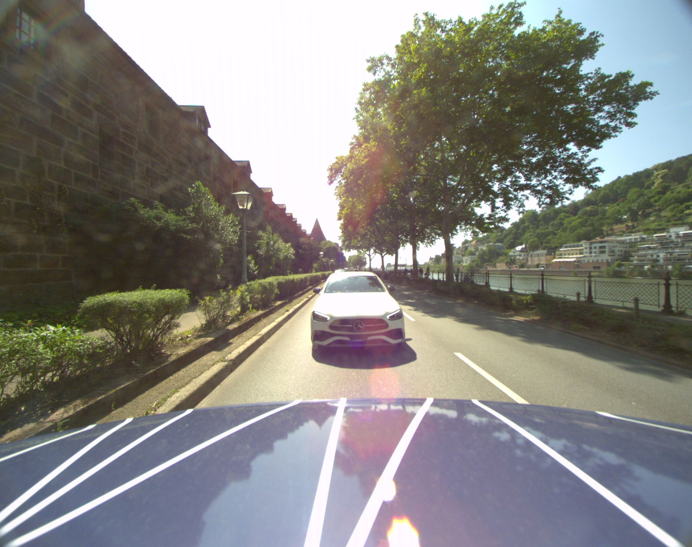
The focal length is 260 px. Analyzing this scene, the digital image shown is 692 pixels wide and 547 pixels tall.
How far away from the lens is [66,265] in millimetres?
7102

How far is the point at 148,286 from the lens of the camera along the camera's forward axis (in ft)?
27.3

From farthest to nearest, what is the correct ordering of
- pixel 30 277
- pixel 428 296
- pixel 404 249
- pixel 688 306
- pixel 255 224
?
pixel 404 249
pixel 255 224
pixel 428 296
pixel 688 306
pixel 30 277

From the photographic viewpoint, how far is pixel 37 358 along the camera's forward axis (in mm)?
2440

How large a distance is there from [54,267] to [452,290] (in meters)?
15.5

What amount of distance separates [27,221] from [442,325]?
11.0 metres

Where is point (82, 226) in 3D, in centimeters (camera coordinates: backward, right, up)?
(-742, -771, 138)

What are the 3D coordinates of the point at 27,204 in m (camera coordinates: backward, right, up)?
(-6.21, -7.83, 1.69)

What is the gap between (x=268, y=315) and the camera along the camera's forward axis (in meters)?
7.48

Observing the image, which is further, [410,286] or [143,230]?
[410,286]

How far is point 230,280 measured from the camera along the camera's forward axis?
1773cm

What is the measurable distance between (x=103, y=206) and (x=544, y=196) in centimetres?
2442

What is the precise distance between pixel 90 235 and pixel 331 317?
7636 mm

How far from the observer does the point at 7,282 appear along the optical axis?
5.85 meters

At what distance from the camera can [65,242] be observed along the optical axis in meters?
7.07

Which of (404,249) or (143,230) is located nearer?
(143,230)

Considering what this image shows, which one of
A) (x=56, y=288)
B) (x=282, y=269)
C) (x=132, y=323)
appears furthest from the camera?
(x=282, y=269)

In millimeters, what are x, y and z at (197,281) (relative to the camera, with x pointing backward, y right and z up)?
(-11056, -6419, -353)

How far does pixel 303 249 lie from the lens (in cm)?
4291

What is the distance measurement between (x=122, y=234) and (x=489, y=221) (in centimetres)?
2908

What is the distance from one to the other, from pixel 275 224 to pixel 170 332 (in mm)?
27463

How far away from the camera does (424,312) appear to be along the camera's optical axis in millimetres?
9639

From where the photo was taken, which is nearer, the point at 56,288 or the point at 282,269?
the point at 56,288
